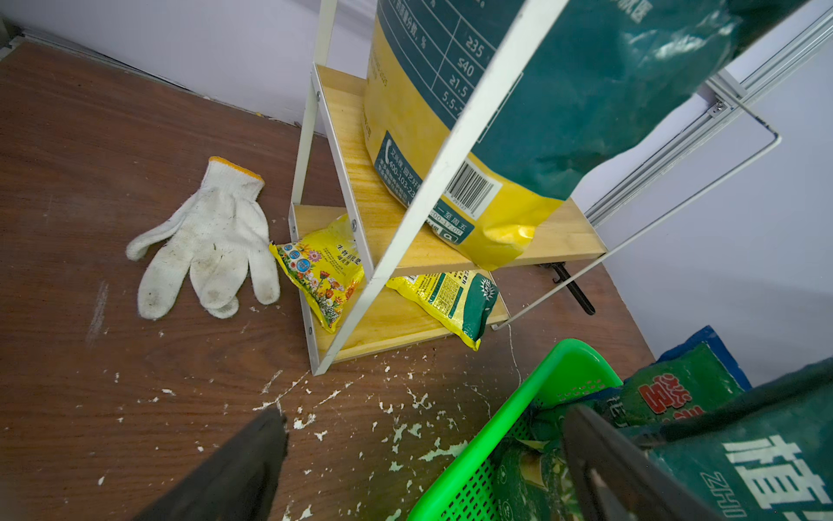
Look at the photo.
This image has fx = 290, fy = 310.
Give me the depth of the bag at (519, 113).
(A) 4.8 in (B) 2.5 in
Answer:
A
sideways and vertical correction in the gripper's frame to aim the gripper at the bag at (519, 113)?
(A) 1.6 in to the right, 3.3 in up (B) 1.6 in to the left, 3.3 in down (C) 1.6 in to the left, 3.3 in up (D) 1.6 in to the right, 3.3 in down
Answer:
A
